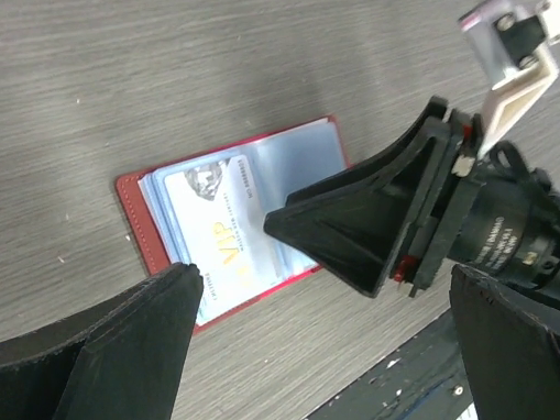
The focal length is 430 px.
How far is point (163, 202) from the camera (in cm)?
24.8
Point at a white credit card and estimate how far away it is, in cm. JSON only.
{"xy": [213, 197], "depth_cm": 26.3}
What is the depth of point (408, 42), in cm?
36.8
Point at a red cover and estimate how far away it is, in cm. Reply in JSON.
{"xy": [138, 213], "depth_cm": 24.7}
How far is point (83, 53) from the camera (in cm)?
23.0
